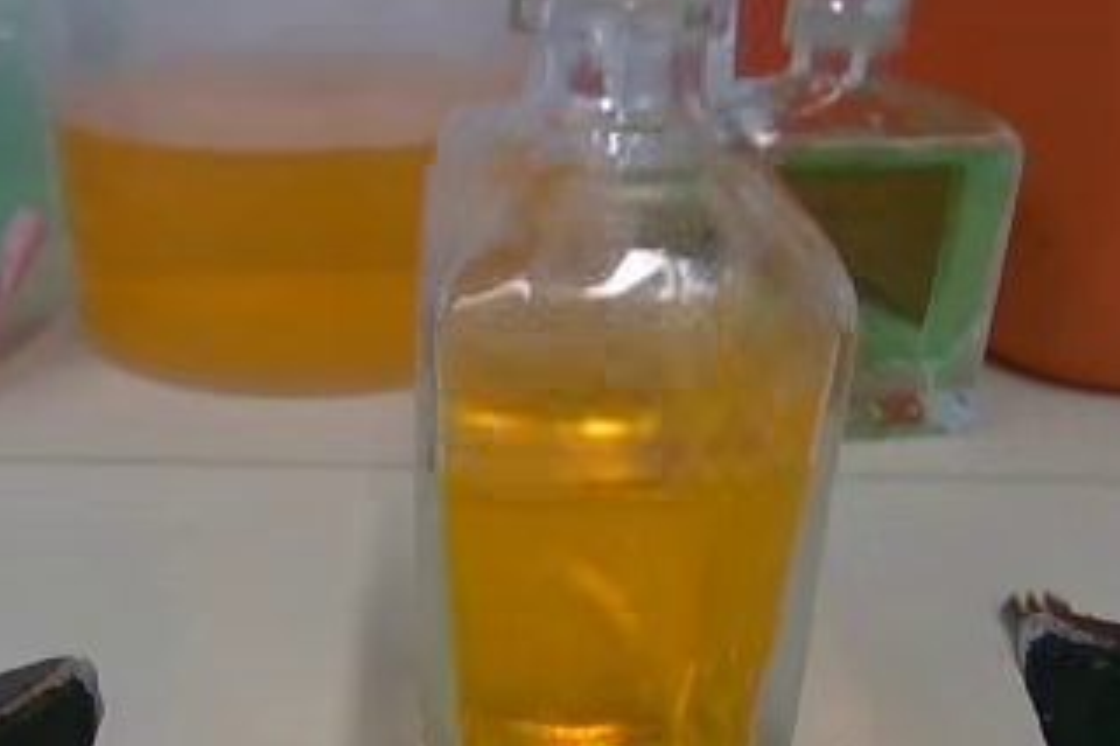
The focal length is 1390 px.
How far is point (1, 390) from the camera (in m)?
0.43
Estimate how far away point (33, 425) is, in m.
0.41
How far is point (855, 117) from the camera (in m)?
0.36
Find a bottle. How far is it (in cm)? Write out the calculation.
Pixel: (624, 485)
Opposite edges: (417, 417), (841, 428)
Size in pixels = √((841 − 417)² + (428 − 417)²) = 424 px
Actual size ≈ 5.6 cm
Depth = focal length × actual size / size in pixels = 1390 × 5.6 / 424 = 18.4 cm
